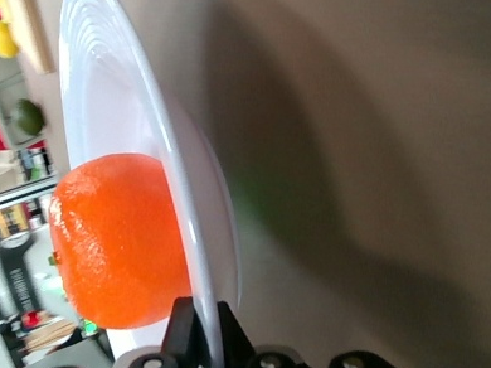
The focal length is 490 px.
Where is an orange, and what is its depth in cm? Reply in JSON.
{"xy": [118, 237], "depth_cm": 18.1}
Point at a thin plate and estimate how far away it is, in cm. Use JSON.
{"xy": [107, 92], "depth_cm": 25.4}
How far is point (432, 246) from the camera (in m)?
0.127
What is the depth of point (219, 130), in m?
0.225
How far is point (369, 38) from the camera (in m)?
0.124
